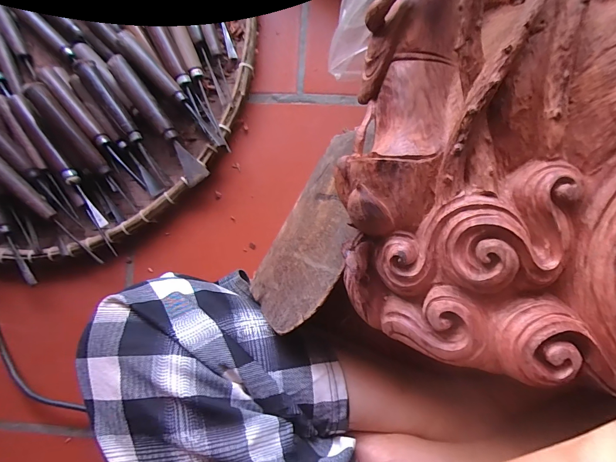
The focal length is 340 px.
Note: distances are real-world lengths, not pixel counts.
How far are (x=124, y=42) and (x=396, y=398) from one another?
0.47 meters

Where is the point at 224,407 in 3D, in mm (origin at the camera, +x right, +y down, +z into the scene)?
(-63, 133, 260)

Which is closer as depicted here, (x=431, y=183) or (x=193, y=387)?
(x=431, y=183)

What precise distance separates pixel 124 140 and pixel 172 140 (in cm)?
5.9

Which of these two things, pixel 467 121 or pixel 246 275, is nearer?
pixel 467 121

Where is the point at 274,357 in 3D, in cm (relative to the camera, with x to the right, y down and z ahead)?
(-2.8, 10.8, 29.4)

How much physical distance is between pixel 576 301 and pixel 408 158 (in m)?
0.12

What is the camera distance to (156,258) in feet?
1.35

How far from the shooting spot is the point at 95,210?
38.6 cm

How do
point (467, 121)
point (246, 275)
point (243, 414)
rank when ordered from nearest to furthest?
point (467, 121) → point (243, 414) → point (246, 275)

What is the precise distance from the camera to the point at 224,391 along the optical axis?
0.888 feet

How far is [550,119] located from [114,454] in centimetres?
35.7

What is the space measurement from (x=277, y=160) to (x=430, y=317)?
27.5cm

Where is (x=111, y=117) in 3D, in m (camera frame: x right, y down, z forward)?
(-0.221, -0.128, 0.388)

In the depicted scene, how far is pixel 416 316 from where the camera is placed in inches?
8.36

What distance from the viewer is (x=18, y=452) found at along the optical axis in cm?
48.2

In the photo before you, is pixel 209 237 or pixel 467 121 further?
pixel 209 237

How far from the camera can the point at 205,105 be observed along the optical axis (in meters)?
0.40

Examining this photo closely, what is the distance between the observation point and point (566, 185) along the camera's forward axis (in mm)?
168

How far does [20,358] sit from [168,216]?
245 mm

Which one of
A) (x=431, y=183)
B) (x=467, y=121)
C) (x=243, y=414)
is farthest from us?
(x=243, y=414)

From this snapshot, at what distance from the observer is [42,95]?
36.7cm

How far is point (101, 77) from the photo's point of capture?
1.279 feet
